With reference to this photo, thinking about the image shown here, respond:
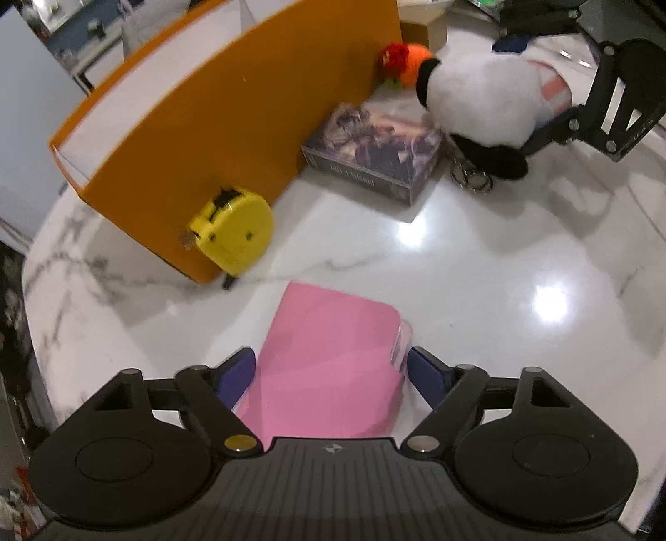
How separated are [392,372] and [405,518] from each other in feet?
0.310

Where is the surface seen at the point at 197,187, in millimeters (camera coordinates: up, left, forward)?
(51, 75, 156)

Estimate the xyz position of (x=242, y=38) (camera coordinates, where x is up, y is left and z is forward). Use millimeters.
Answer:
(127, 48, 124)

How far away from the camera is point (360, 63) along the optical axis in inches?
8.26

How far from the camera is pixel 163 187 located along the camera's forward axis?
0.138m

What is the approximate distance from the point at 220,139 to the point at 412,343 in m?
0.154

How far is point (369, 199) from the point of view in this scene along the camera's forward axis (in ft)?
0.669

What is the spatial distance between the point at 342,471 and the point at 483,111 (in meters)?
0.188

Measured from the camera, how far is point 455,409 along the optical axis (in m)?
0.072

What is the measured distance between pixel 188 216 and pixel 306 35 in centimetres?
13.7

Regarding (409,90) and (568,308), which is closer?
(568,308)

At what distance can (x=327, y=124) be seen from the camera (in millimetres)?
210

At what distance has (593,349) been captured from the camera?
132mm

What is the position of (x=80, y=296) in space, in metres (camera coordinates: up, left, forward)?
(-0.019, 0.265, 0.247)

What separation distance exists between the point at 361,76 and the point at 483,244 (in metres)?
0.170

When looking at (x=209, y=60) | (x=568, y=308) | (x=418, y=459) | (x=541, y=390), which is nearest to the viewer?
(x=418, y=459)

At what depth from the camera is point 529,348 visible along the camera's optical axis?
145 mm

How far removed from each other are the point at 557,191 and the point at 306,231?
18.4 cm

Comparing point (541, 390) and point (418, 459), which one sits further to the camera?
point (541, 390)

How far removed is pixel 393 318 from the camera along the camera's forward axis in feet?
0.483

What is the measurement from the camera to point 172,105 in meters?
0.117

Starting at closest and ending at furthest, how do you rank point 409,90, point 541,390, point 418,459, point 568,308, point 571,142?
point 418,459 < point 541,390 < point 568,308 < point 571,142 < point 409,90

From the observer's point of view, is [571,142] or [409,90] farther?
[409,90]
